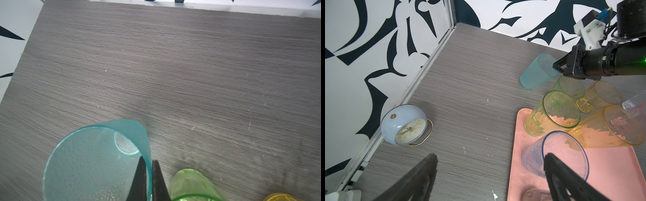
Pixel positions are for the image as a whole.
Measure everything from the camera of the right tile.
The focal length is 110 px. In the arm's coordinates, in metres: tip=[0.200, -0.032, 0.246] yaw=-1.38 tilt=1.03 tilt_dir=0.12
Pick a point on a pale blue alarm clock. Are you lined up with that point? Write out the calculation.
Pale blue alarm clock: pixel (404, 125)
Where the gripper would land if it went straight down: (477, 168)
Gap right in the picture ≈ -0.166 m
Gap up in the picture ≈ 0.075 m
Picture right, in the arm's axes = (cos(yaw), sin(yaw)) = (cos(-1.38), sin(-1.38)) = (0.190, -0.982)
Picture up, in the arm's axes = (-sin(yaw), cos(yaw)) = (0.982, 0.190)
Move = gap right × picture right + gap up × picture up = -0.166 × (0.190, -0.982) + 0.075 × (0.982, 0.190) = (0.042, 0.177) m
Goal = tip + move = (0.200, -0.032) + (0.042, 0.177) = (0.242, 0.145) m
Length of the move = √(0.042² + 0.177²) = 0.182 m
Lined up (within 0.02 m)? 0.182 ≥ 0.02, so no
